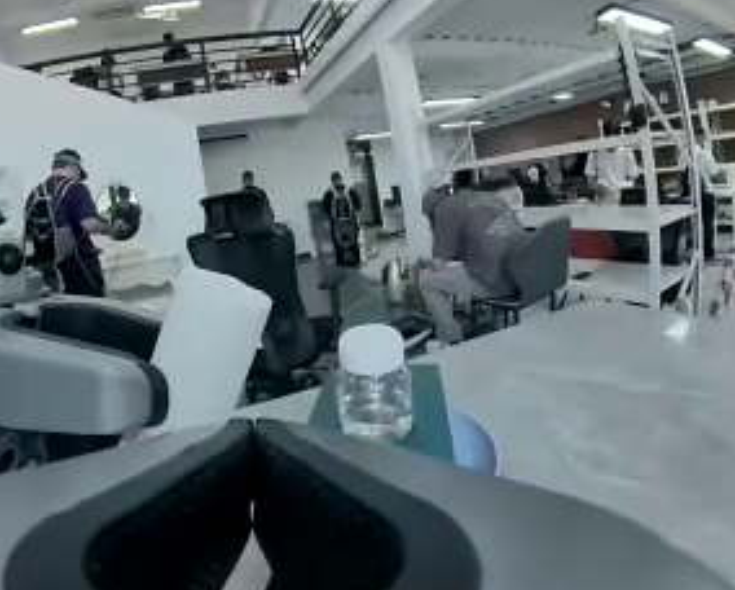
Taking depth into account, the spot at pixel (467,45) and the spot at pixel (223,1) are 4.13 metres apart.
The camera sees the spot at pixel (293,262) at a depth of 1.55 metres.
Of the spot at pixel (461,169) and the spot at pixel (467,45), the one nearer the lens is the spot at pixel (461,169).
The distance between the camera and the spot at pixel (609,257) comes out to 2.83 metres.
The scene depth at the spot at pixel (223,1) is 4.95 metres.
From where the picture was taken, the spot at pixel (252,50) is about 4.83 metres away.
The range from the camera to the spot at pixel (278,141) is 5.32 metres.
